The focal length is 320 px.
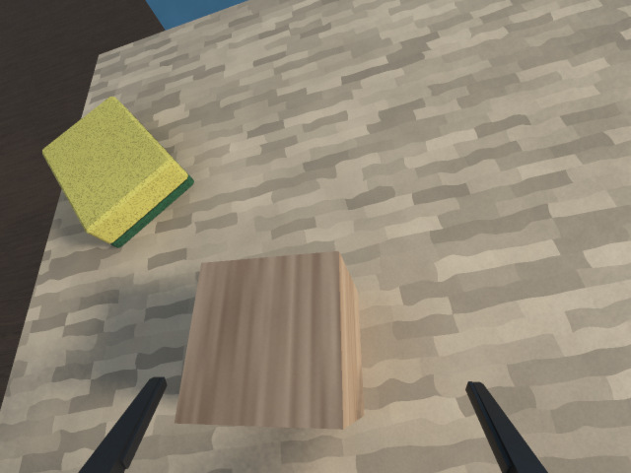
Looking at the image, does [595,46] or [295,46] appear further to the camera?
[295,46]

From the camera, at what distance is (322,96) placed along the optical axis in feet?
0.719

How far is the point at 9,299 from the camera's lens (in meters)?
1.249

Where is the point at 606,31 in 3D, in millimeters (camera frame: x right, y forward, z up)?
(167, 186, 118)

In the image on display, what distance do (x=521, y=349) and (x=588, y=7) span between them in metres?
0.212

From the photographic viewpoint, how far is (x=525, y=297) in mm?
138

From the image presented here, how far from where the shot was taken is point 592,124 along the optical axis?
0.164 meters

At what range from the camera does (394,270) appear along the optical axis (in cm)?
15.7

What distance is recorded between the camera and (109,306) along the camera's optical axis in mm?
189

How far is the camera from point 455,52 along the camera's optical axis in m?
0.207

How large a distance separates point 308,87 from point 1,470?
277 millimetres

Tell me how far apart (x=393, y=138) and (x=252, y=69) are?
0.133 metres

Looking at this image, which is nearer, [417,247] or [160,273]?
[417,247]

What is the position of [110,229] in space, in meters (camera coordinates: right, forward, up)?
(-0.122, 0.192, 0.004)

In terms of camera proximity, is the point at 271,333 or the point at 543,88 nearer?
the point at 271,333

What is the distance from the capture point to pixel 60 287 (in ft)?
0.670

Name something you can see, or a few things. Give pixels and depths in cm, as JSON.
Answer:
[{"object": "block", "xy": [274, 345], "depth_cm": 10.2}, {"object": "sponge", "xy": [114, 172], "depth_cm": 19.9}]

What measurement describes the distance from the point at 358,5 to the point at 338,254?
23.5 cm
